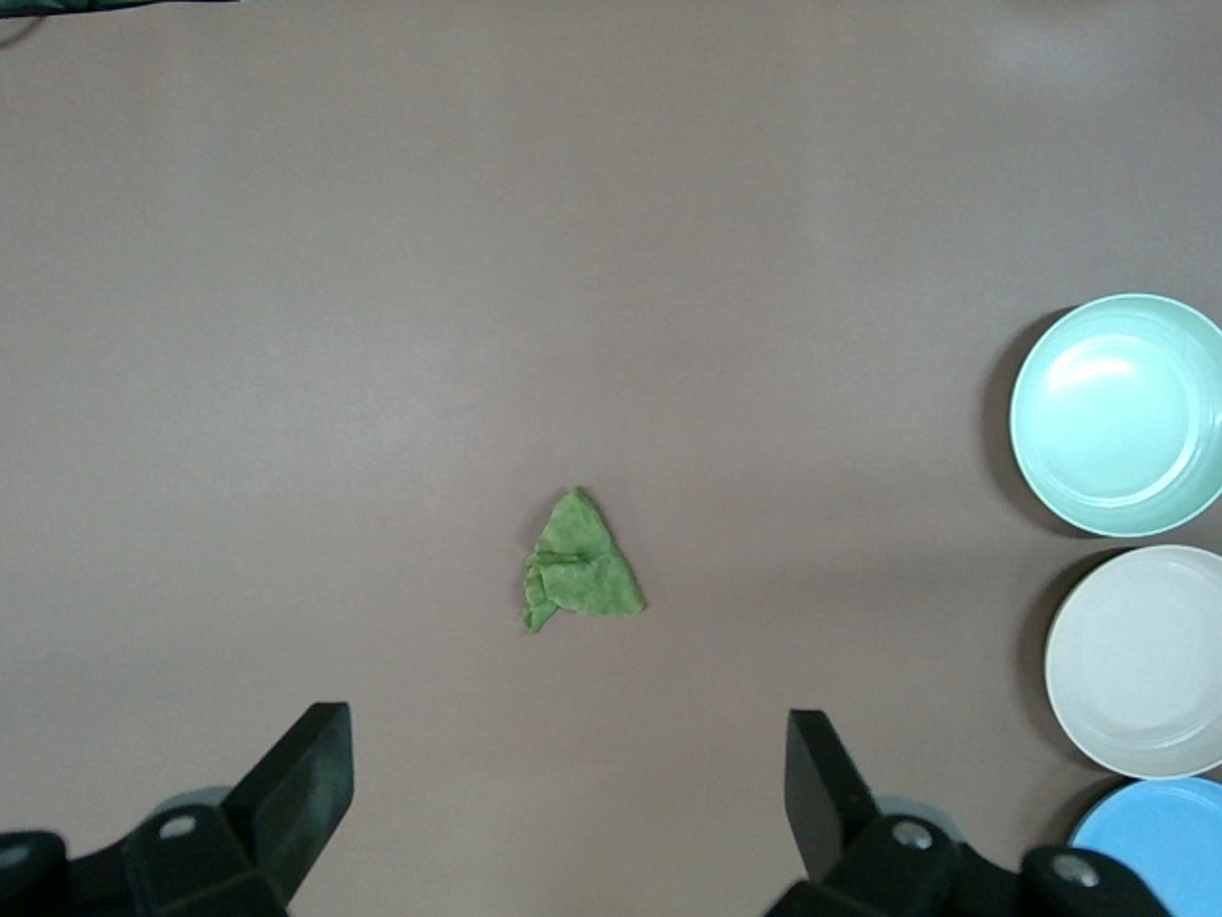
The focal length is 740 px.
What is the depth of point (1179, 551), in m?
0.610
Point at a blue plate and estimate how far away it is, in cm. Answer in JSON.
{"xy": [1156, 841], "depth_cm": 63.3}
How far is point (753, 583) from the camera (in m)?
0.624
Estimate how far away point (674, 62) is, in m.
0.604
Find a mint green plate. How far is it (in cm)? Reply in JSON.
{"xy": [1121, 413], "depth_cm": 61.3}
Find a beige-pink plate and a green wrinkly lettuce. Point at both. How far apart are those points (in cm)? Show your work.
Beige-pink plate: pixel (1144, 661), depth ≈ 62.5 cm
Green wrinkly lettuce: pixel (577, 562), depth ≈ 60.9 cm
Offset in the image plane ≈ 49.0 cm
Depth offset = 62.5 - 60.9 = 1.6 cm
Distance = √(offset in the image plane² + depth offset²) = √(49.0² + 1.6²) = 49.0 cm
